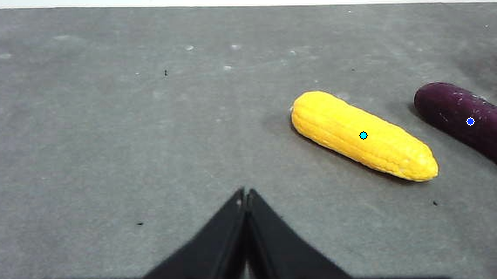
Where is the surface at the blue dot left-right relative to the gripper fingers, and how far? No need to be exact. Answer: Right 20 centimetres.
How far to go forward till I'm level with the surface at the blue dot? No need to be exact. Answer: 22 centimetres.
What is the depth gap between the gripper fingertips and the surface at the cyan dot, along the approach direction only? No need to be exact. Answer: 18 centimetres.
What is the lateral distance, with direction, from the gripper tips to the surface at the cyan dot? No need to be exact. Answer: Right 10 centimetres.
